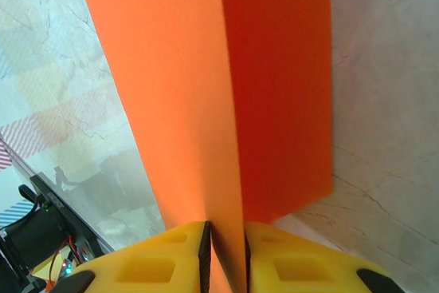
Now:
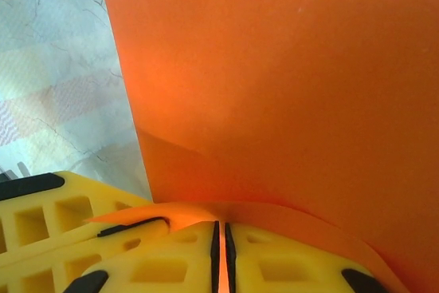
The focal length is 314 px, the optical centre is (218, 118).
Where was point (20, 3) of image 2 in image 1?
[37, 27]
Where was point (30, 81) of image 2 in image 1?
[49, 85]
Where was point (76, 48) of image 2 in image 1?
[76, 55]
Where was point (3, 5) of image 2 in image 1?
[25, 29]
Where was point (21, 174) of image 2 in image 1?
[50, 171]
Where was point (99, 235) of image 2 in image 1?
moved
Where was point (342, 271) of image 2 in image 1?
on the gripper
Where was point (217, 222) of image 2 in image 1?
on the gripper
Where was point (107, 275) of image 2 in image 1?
on the gripper
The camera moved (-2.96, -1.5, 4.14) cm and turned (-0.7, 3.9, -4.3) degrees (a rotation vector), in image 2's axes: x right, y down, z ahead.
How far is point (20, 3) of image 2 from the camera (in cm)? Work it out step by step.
Match in image 1: (37, 27)
Lens distortion: small
Corrected for the turn = (37, 27) rotated by (0.7, -3.9, 4.3) degrees = (15, 4)
Disparity in x = 15 - 20 = -5 px, too small to triangulate
Estimated depth ≈ 13.8 cm
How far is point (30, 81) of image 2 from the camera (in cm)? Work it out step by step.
Match in image 1: (49, 85)
Lens distortion: small
Corrected for the turn = (49, 85) rotated by (0.7, -3.9, 4.3) degrees = (23, 66)
Disparity in y = 66 - 81 = -15 px
Pixels from centre = 66 - 118 = -52 px
Depth = (focal length * move down - pixels from centre * move ahead) / disparity = (314 * (-1.5) - (-52) * 4.14) / (-15) = (-471 - (-215.28)) / (-15) = -255.72 / (-15) = 17.0 cm
